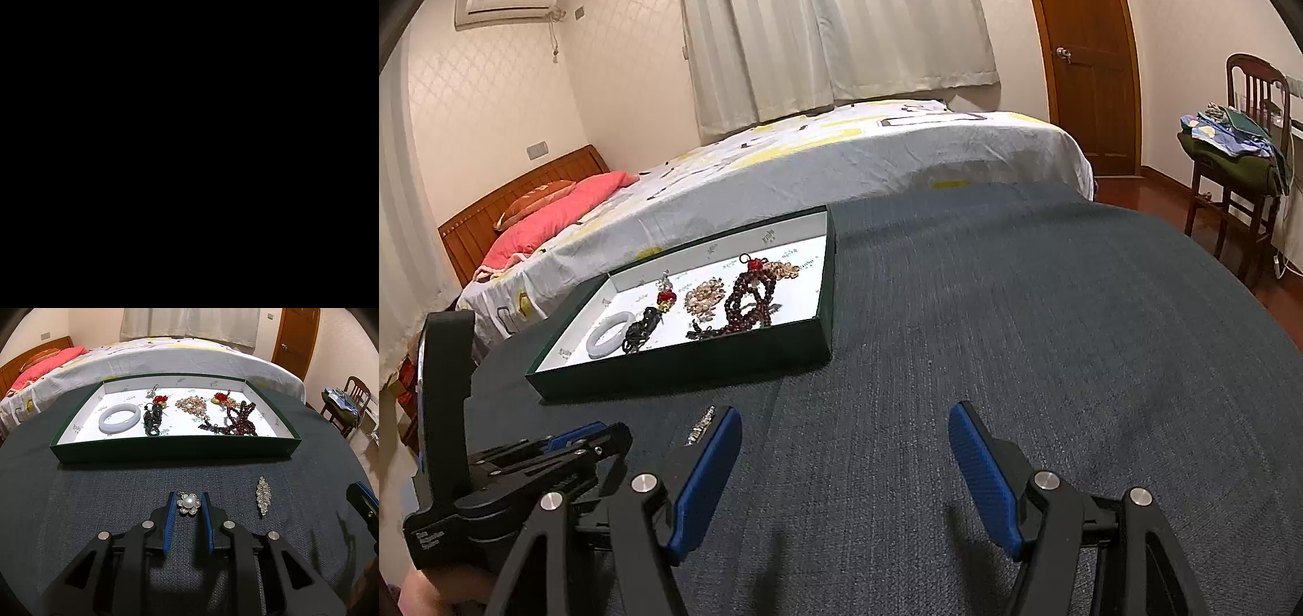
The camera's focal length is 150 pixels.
Question: What's the camera depth reading for the green tray at (175, 450) (cm)?
Answer: 14.5

Question: whats closer to the camera pixel (191, 564) or the dark cloth table at (95, 497)
Answer: pixel (191, 564)

Question: Checking: how far is the pearl flower brooch at (189, 504) from the dark cloth table at (95, 497) (cm)?
Answer: 9.5

Question: What's the as-the-crow-flies distance from pixel (147, 349) to the green tray at (175, 450) (cm)?
Answer: 46.2

